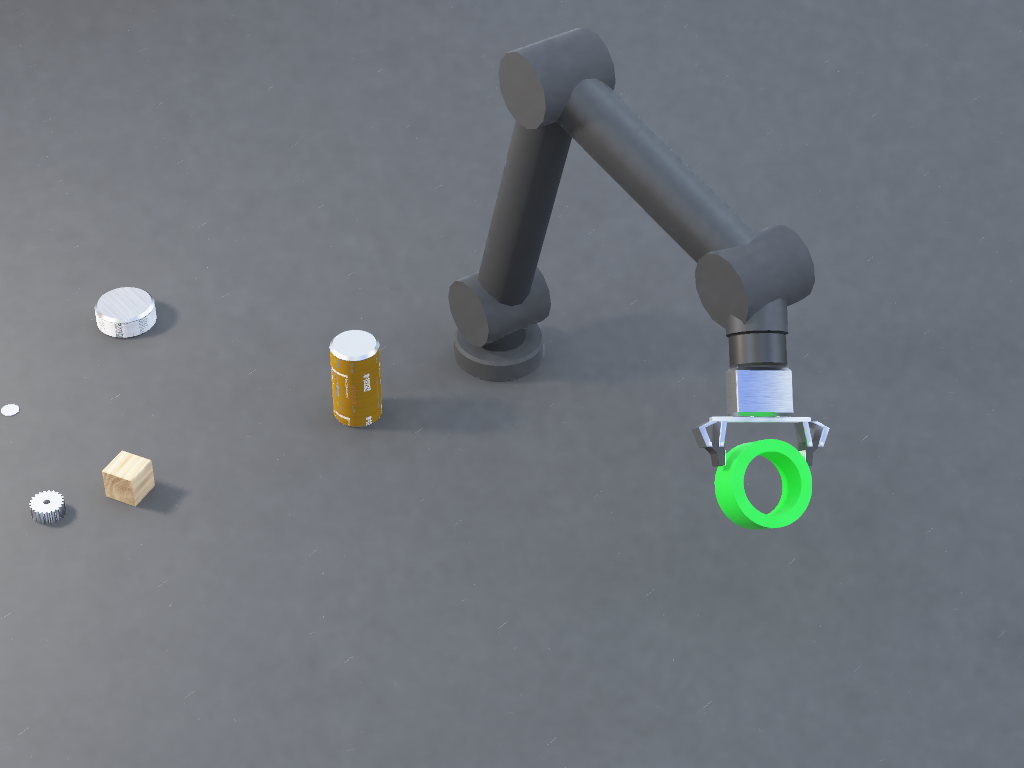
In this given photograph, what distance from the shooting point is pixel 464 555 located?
2.47 metres

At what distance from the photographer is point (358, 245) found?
9.831 ft

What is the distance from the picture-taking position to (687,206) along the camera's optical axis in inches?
91.98

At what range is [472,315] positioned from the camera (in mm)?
2695

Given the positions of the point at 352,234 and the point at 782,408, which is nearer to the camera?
the point at 782,408

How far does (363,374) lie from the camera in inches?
102.42

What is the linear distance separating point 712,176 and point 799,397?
22.29 inches

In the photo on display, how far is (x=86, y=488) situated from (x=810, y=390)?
994 millimetres

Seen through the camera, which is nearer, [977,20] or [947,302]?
[947,302]

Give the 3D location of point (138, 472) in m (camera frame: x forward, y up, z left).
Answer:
(2.517, -0.114, 0.479)

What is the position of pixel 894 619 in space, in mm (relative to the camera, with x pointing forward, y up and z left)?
(2388, -287, -465)

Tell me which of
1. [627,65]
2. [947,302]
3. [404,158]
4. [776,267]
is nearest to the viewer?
[776,267]

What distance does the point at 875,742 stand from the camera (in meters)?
2.24

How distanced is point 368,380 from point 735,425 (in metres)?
0.50

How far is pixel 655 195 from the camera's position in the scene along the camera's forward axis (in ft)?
7.70

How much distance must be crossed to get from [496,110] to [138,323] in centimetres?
81.2

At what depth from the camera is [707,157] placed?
3.20 meters
